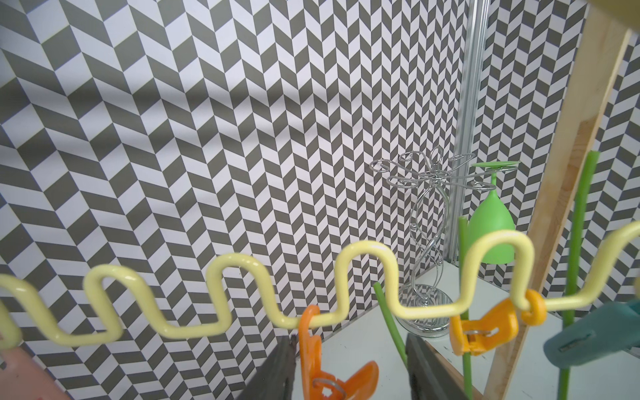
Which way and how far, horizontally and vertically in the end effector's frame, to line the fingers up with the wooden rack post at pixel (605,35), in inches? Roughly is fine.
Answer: It's 8 in right and 5 in up.
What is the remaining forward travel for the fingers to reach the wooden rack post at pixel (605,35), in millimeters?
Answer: Still 148 mm.
